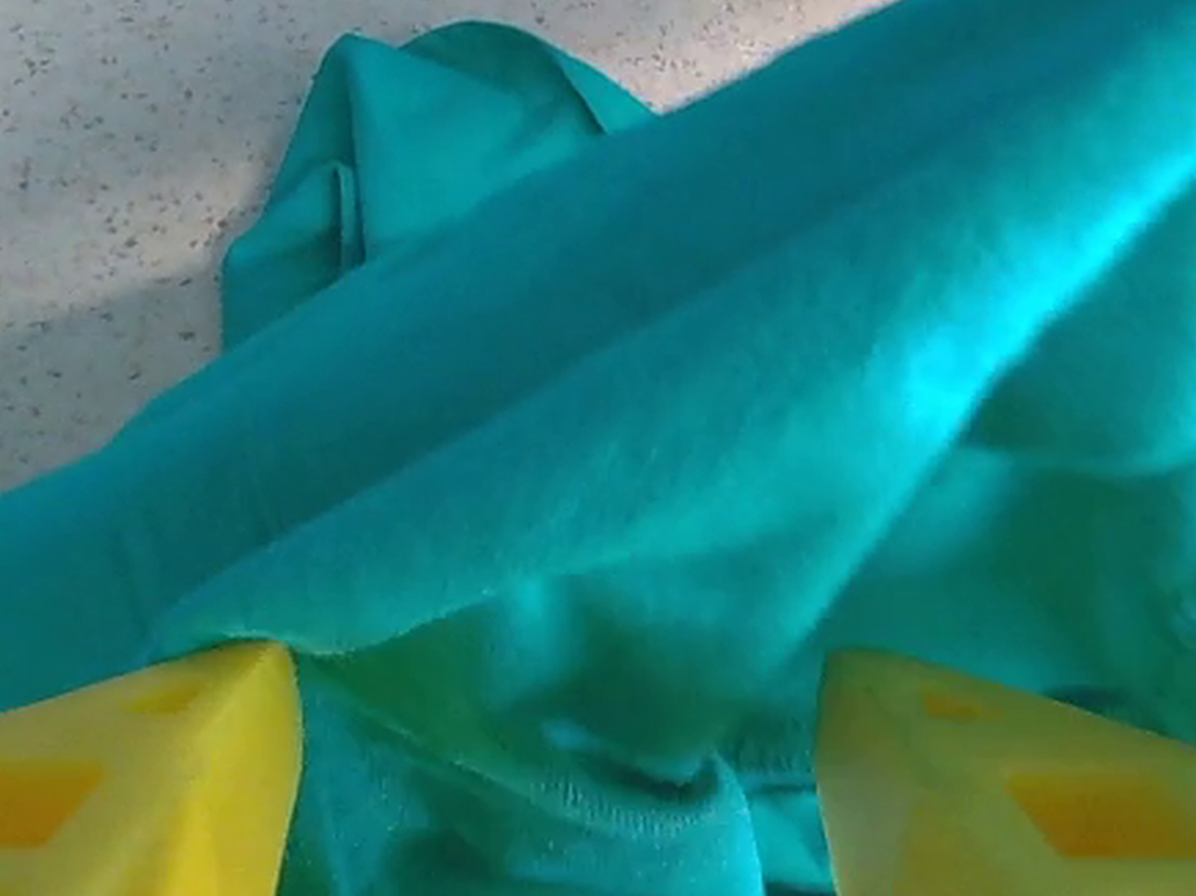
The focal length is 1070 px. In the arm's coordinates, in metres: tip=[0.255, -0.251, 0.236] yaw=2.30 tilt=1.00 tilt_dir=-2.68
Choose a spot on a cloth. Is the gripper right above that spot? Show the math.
Cloth: pixel (672, 441)
Going straight down, the gripper lands at: (244, 805)
Error right in the picture ≈ -0.004 m
Error up in the picture ≈ 0.013 m
Picture right, in the arm's axes = (cos(yaw), sin(yaw)) = (cos(2.30), sin(2.30)) = (-0.666, 0.746)
Picture up, in the arm's axes = (-sin(yaw), cos(yaw)) = (-0.746, -0.666)
Move = error right × picture right + error up × picture up = -0.004 × (-0.666, 0.746) + 0.013 × (-0.746, -0.666) = (-0.007, -0.012) m
New position = tip + move = (0.255, -0.251) + (-0.007, -0.012) = (0.248, -0.263) m
Distance to move = √((-0.007)² + (-0.012)²) = 0.014 m
Lined up (within 0.02 m)? 0.014 < 0.02, so yes
